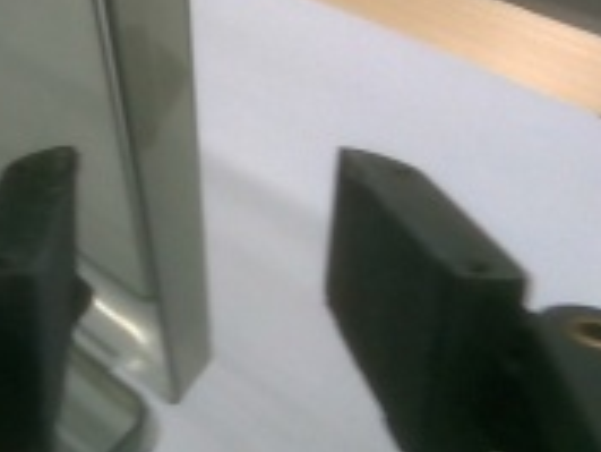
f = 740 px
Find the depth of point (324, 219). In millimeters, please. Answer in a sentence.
The distance from the camera to point (324, 219) is 250 millimeters.
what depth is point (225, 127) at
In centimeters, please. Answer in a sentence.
Point (225, 127) sits 27.1 centimeters from the camera.
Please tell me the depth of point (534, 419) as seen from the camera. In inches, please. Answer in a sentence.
Measured from the camera, point (534, 419) is 3.0 inches away.
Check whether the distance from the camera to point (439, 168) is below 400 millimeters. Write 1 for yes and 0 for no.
1
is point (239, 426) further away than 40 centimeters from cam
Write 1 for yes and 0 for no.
0
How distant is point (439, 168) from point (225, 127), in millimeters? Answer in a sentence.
Taking depth into account, point (225, 127) and point (439, 168) are 77 millimeters apart.
